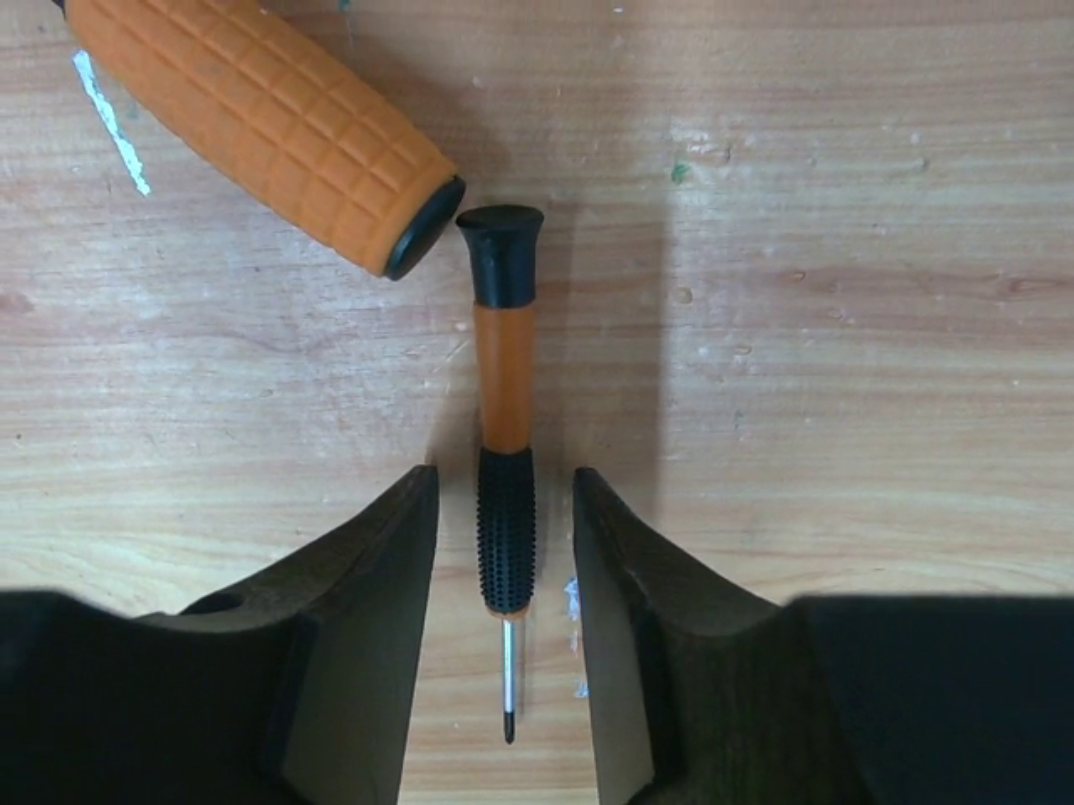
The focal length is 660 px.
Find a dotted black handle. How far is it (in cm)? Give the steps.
Position in the image: (505, 477)
Opposite edges: (479, 531), (534, 531)
Apparent size = 534 - 479 = 55 px
Physical size: about 1.2 cm
Distance = focal length * physical size / apparent size = 660 * 1.2 / 55 = 14.4 cm
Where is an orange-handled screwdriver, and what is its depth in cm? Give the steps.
Position in the image: (281, 118)
Opposite edges: (212, 163), (307, 38)
Apparent size = sqrt((307 - 212)^2 + (163 - 38)^2) = 157 px
Physical size: about 2.5 cm
Distance = focal length * physical size / apparent size = 660 * 2.5 / 157 = 10.5 cm
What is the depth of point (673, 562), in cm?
9.1
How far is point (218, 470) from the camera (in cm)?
15.4
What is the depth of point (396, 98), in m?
0.119
